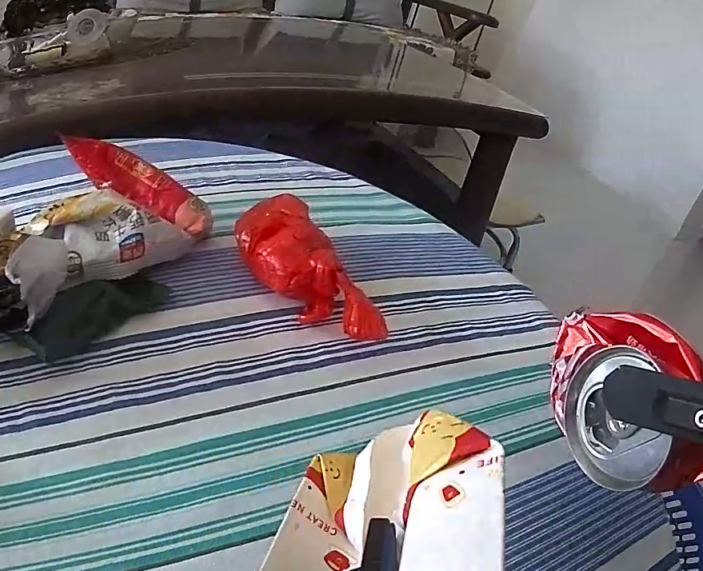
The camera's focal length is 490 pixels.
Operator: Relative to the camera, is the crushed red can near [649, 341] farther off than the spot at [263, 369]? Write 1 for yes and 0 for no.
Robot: 0
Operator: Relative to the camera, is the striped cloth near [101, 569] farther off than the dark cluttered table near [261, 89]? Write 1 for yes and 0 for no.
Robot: 0
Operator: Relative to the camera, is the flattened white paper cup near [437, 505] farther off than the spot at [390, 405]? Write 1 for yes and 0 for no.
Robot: 0
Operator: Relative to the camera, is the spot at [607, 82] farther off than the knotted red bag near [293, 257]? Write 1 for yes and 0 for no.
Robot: 1
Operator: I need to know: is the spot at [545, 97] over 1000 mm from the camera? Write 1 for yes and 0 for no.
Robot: 1
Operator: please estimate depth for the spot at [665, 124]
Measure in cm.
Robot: 190.8
